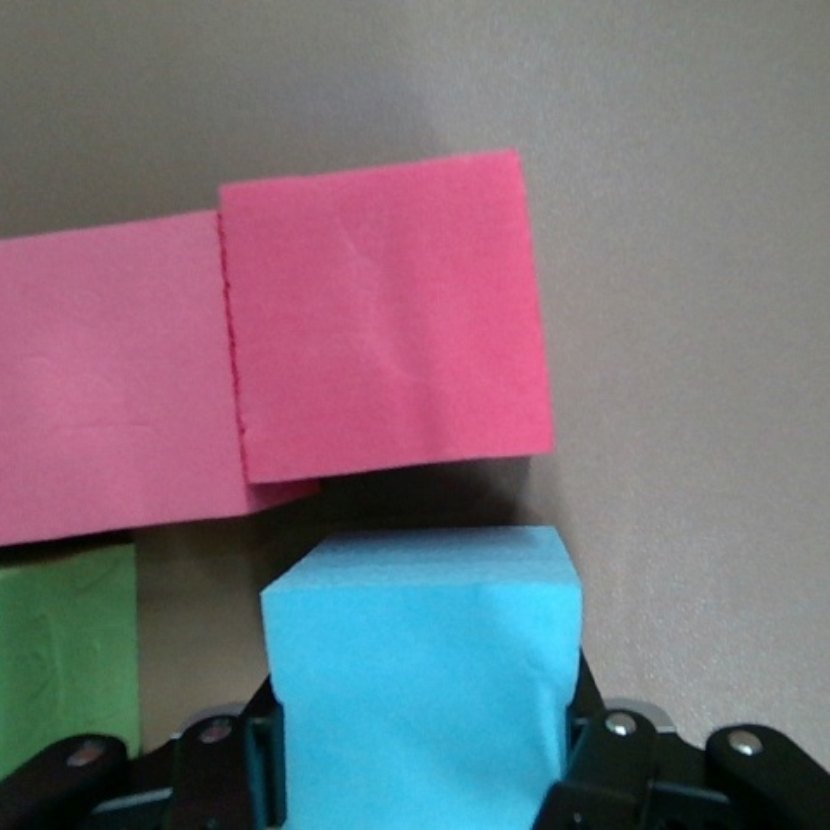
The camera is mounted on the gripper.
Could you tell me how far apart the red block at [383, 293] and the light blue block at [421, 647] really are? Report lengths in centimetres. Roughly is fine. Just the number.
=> 7
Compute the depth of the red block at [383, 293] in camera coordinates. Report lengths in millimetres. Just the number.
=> 129
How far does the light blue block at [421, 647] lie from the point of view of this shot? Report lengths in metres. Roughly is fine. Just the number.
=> 0.12
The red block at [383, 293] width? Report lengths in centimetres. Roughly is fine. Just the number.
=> 6
